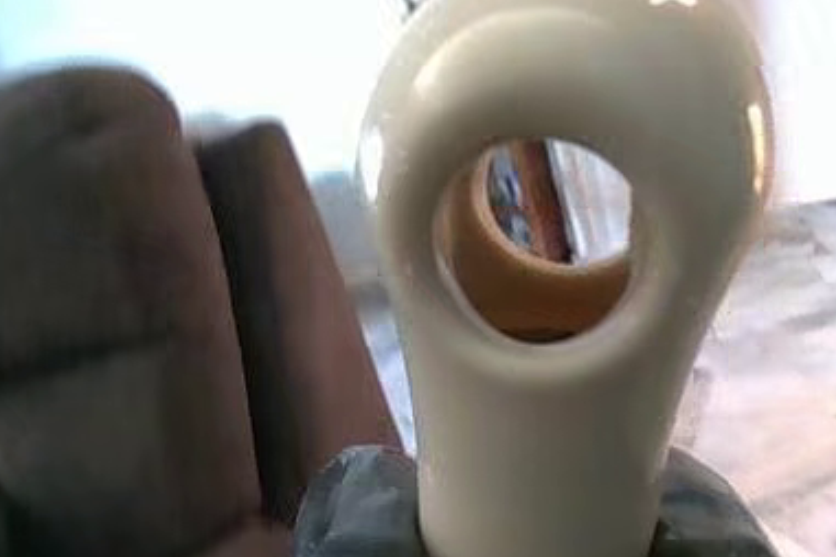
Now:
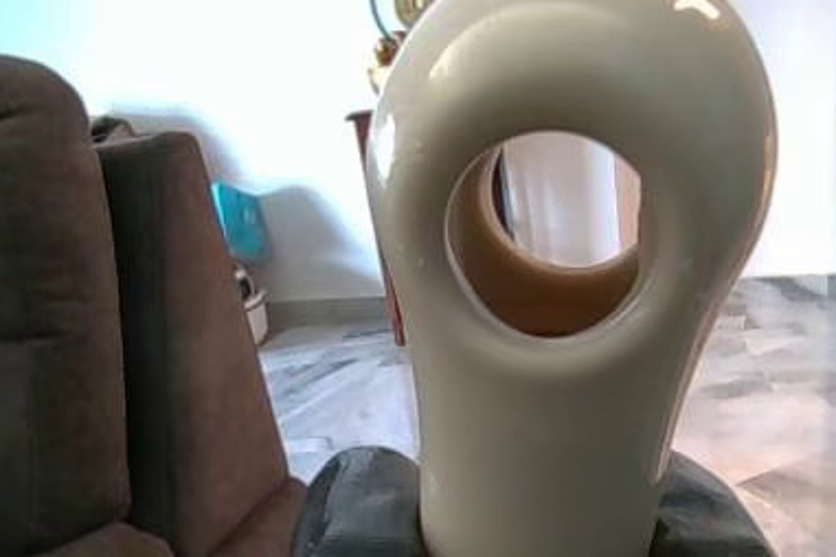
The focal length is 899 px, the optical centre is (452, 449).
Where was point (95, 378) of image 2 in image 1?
[219, 378]
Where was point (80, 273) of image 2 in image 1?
[192, 273]
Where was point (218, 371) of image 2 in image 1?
[333, 358]
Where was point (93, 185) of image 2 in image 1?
[192, 183]
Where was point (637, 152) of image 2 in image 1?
on the gripper
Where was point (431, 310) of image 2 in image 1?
moved
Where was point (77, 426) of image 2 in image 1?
[208, 429]
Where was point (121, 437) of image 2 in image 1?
[250, 435]
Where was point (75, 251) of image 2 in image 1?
[185, 252]
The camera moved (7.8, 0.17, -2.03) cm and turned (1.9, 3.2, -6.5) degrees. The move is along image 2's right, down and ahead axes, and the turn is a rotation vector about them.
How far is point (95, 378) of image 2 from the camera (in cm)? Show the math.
Match in image 1: (219, 378)
Lens distortion: small
Corrected for the turn = (219, 378) rotated by (-1.9, -3.2, 6.5) degrees = (173, 378)
Disparity in x = 173 - 95 = 78 px
Pixels from centre = 173 - 452 = -279 px
Depth = (focal length * move right - pixels from centre * move ahead) / disparity = (899 * 7.8 - (-279) * (-2.03)) / 78 = (7012.2 - 566.37) / 78 = 6445.83 / 78 = 82.6 cm
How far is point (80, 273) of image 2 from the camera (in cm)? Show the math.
Match in image 1: (192, 273)
Lens distortion: small
Corrected for the turn = (192, 273) rotated by (-1.9, -3.2, 6.5) degrees = (159, 270)
Disparity in x = 159 - 80 = 79 px
Pixels from centre = 159 - 452 = -293 px
Depth = (focal length * move right - pixels from centre * move ahead) / disparity = (899 * 7.8 - (-293) * (-2.03)) / 79 = (7012.2 - 594.79) / 79 = 6417.41 / 79 = 81.2 cm
